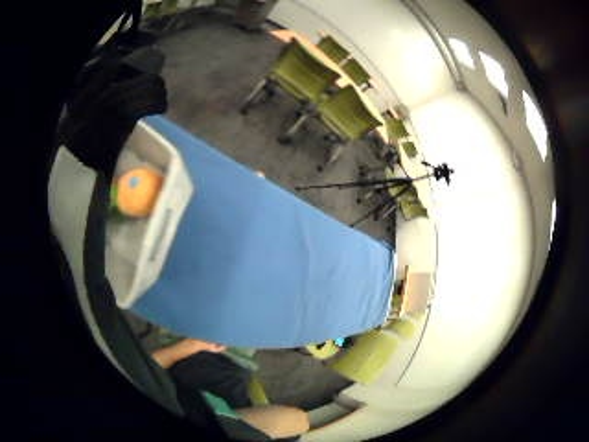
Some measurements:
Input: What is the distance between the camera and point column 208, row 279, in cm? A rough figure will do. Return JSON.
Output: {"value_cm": 25}
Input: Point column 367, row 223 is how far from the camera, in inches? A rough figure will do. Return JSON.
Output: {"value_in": 80}
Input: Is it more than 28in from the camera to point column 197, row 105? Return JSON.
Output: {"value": true}
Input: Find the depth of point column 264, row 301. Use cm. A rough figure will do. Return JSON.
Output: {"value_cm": 31}
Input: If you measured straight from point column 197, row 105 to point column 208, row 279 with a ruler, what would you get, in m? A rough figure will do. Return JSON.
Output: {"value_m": 1.55}
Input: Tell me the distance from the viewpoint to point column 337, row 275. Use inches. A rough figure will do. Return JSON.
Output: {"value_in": 19}
